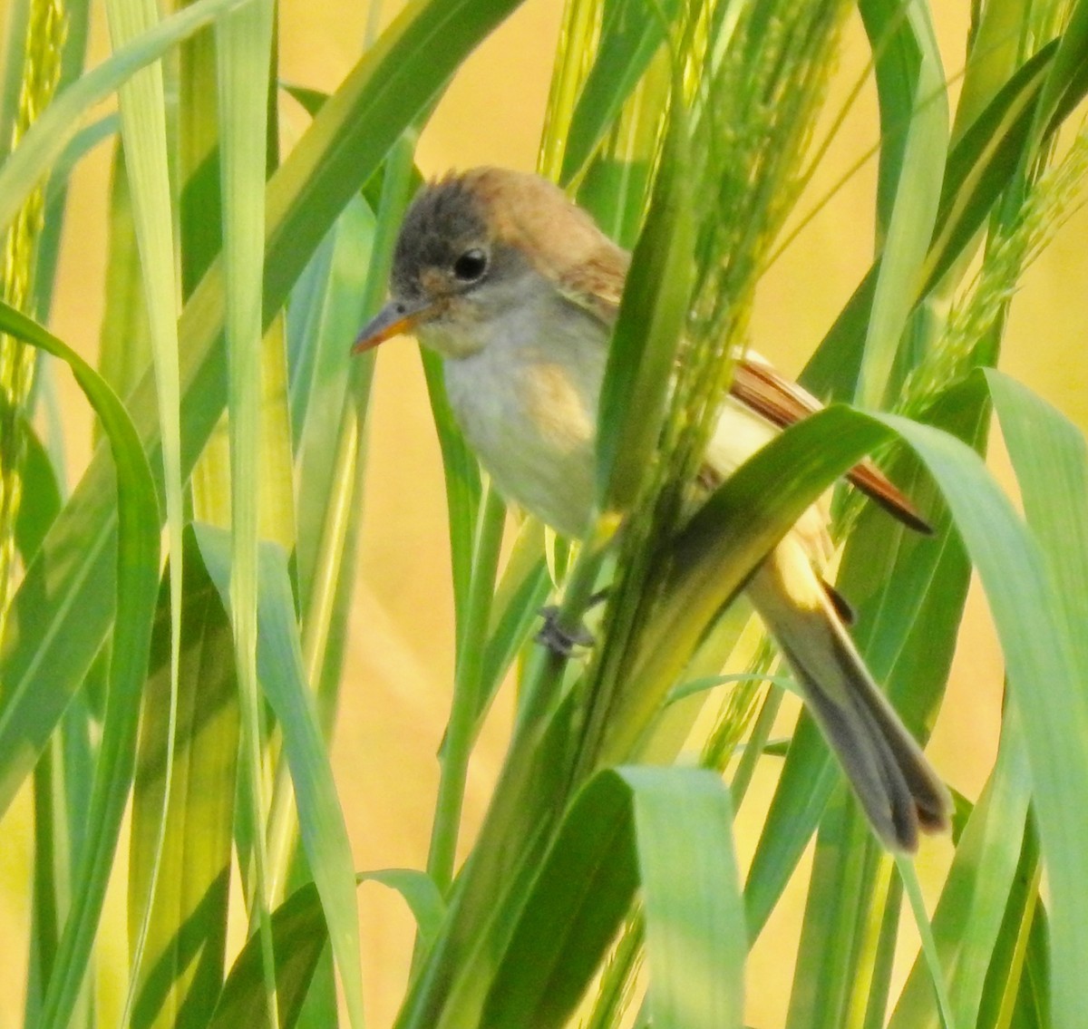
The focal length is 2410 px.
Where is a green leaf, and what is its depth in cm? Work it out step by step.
Location: (888, 645)
Opposite edges: (754, 936), (980, 384)
Size in the image = √((980 - 754)² + (936 - 384)²) = 596 px
True size ≈ 9.0 cm
Depth = focal length × true size / size in the image = 2410 × 9.0 / 596 = 36.4 cm
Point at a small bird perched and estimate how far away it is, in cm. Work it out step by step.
Location: (544, 434)
Opposite edges: (419, 195), (947, 826)
Size in the image = √((947 - 419)² + (826 - 195)²) = 823 px
True size ≈ 14.6 cm
Depth = focal length × true size / size in the image = 2410 × 14.6 / 823 = 42.8 cm
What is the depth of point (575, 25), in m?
0.34
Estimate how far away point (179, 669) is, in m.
0.34
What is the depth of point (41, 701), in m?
0.33
